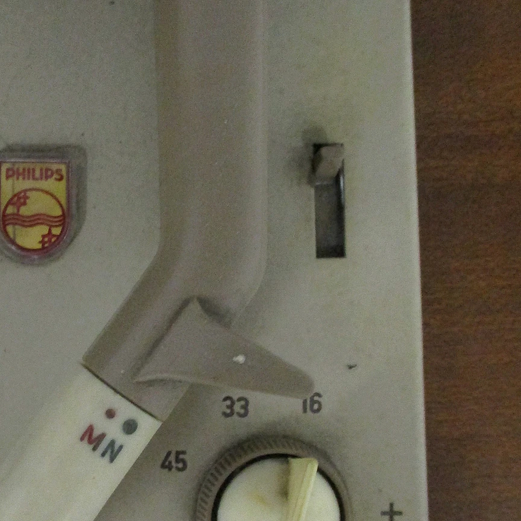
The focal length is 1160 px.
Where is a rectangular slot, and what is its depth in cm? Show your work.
Pixel: (330, 213)
Endpoints: (330, 257), (333, 145)
Size in pixels = sqrt((333 - 330)^2 + (257 - 145)^2) = 112 px
Real size ≈ 2.5 cm
Depth = focal length * real size / size in pixels = 1160 * 2.5 / 112 = 25.9 cm
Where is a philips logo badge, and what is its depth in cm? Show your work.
Pixel: (37, 201)
Endpoints: (24, 262), (47, 148)
Size in pixels = sqrt((47 - 24)^2 + (262 - 148)^2) = 116 px
Real size ≈ 2.6 cm
Depth = focal length * real size / size in pixels = 1160 * 2.6 / 116 = 26.0 cm
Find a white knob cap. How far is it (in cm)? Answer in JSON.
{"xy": [268, 517], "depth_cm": 23.7}
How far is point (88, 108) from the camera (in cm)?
25.7
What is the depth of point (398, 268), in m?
0.255
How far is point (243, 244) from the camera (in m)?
0.225
